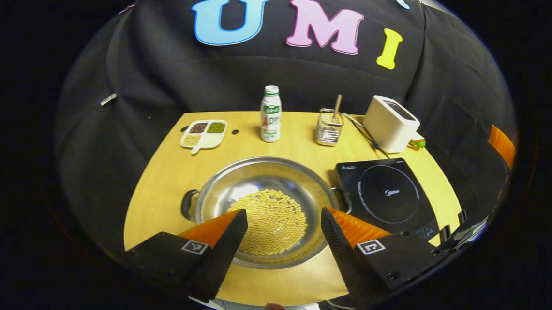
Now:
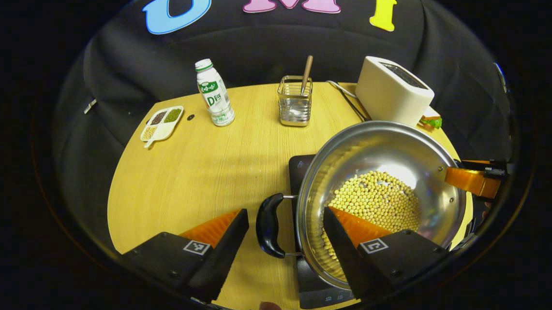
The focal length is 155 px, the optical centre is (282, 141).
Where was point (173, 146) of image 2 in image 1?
[223, 155]
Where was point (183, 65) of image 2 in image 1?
[223, 81]
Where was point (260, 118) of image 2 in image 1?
[299, 137]
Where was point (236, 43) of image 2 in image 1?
[275, 73]
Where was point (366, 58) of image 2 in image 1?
[374, 97]
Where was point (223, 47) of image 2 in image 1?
[262, 72]
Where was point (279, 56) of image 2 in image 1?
[306, 89]
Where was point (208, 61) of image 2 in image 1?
[275, 88]
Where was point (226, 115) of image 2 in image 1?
[277, 133]
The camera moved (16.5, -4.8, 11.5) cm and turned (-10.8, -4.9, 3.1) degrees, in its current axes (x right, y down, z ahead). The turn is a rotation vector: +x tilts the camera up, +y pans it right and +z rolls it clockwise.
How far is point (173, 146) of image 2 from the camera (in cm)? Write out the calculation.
In image 1: (223, 155)
Lens distortion: too large to triangulate
Depth by eye ≈ 36.6 cm
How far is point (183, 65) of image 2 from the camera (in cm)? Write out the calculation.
In image 1: (223, 81)
Lens distortion: too large to triangulate
Depth by eye ≈ 45.4 cm
